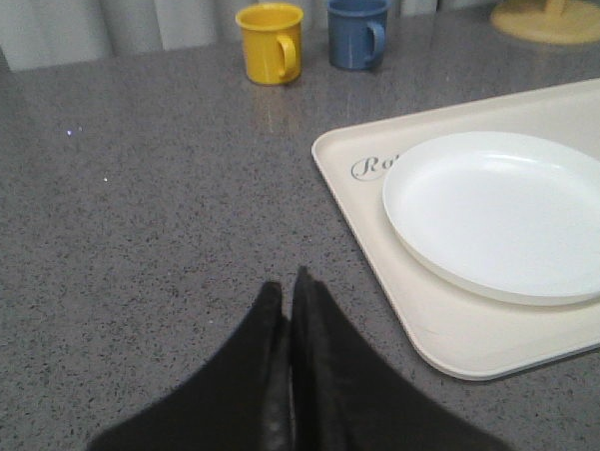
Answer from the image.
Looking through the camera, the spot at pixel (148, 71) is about 62.6 centimetres away.
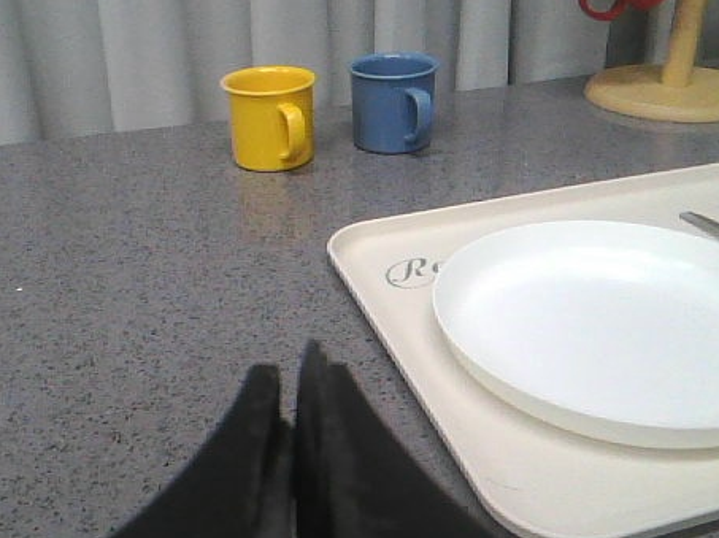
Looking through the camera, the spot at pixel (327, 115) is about 75.7 centimetres away.
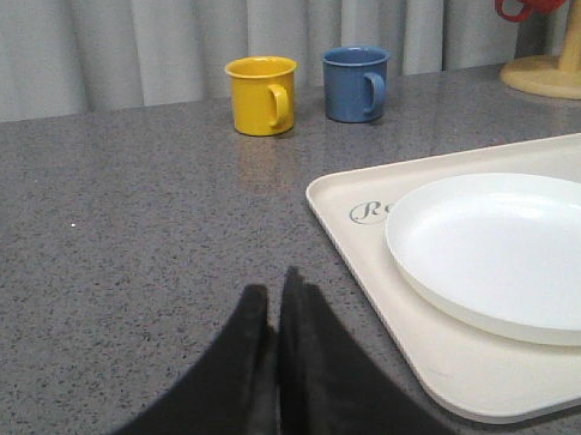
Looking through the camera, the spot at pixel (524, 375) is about 31.6 centimetres away.
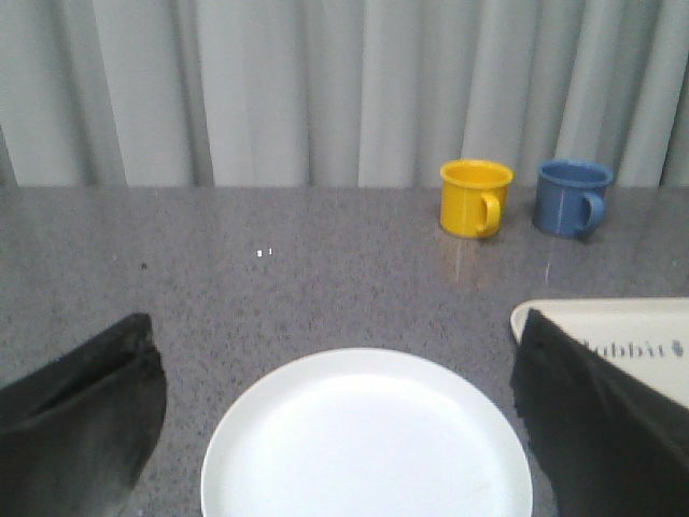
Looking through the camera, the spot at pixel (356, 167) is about 72.4 centimetres away.
